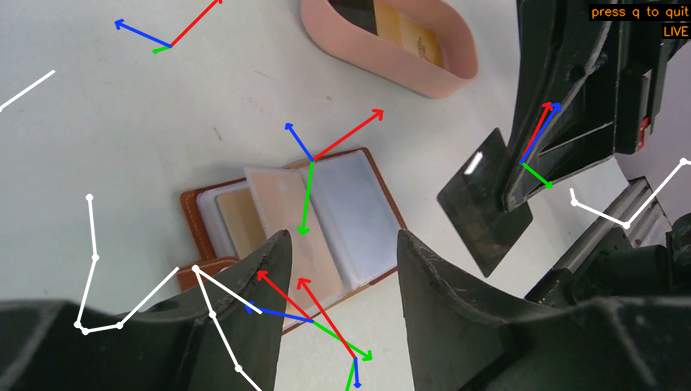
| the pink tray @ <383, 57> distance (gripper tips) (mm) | 217 |
